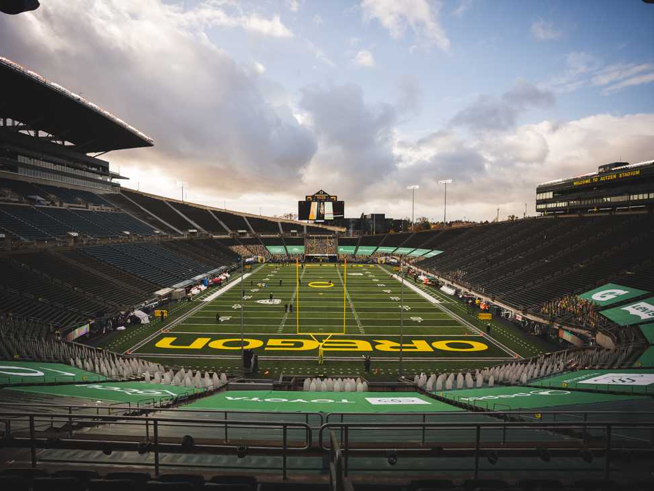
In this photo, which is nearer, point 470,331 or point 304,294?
point 470,331

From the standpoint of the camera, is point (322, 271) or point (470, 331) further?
point (322, 271)

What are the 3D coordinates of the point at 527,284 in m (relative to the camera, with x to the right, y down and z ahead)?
(18.59, 3.64, 30.82)

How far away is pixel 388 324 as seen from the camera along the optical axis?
2465cm

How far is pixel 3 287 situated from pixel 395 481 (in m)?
26.4

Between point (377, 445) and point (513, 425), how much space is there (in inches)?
82.1

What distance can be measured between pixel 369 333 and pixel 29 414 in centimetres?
2038

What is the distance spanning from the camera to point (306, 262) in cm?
6090

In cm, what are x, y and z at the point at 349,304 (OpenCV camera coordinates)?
(201, 552, 3026)

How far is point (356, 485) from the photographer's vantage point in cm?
387

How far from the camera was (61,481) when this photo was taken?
335cm

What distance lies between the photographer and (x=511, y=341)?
2160 cm

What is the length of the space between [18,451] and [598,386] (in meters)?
15.7

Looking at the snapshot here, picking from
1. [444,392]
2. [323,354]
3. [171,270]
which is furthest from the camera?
[171,270]

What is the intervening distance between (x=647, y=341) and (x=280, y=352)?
61.6 feet

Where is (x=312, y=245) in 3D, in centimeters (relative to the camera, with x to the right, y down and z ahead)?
(-326, 5, 6886)

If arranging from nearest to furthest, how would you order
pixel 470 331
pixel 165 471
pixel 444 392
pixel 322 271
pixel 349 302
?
pixel 165 471 < pixel 444 392 < pixel 470 331 < pixel 349 302 < pixel 322 271

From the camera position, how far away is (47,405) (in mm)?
4328

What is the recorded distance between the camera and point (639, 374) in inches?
493

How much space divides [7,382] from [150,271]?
2563 centimetres

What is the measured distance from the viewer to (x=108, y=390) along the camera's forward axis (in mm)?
10683

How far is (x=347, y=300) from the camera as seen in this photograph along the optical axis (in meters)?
31.8

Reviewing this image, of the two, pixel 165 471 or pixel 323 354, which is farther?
pixel 323 354
